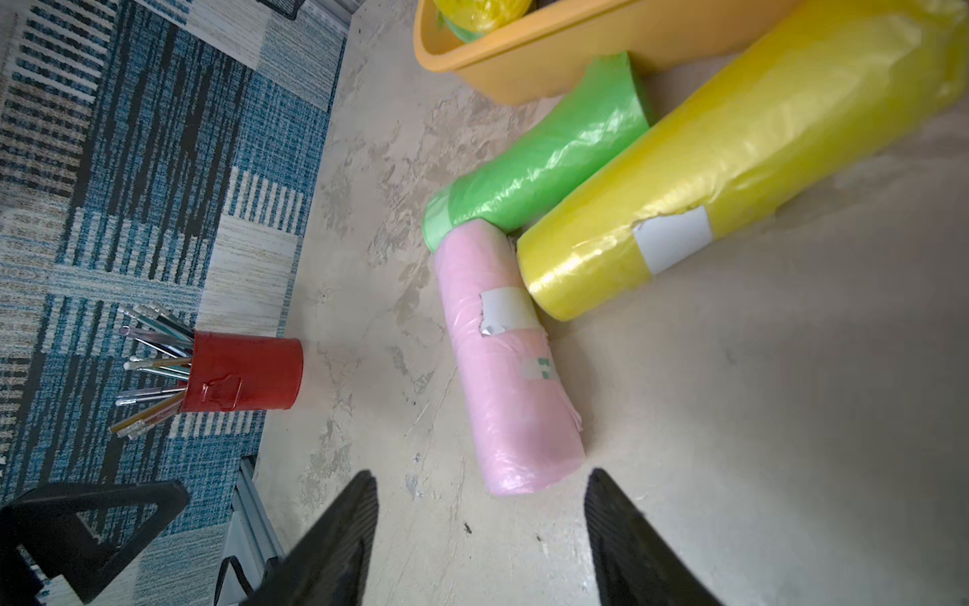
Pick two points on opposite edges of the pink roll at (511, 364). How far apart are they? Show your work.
Physical size ≈ 13.7 cm
Edges: (478, 219), (540, 489)
Apparent size = √((540 − 478)² + (489 − 219)²) = 277 px
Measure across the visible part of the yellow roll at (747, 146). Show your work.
Physical size ≈ 4.7 cm
Edges: (709, 82), (781, 203)
Apparent size = √((781 − 709)² + (203 − 82)²) = 141 px
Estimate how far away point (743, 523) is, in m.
0.129
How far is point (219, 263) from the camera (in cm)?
52.3
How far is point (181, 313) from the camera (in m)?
0.500
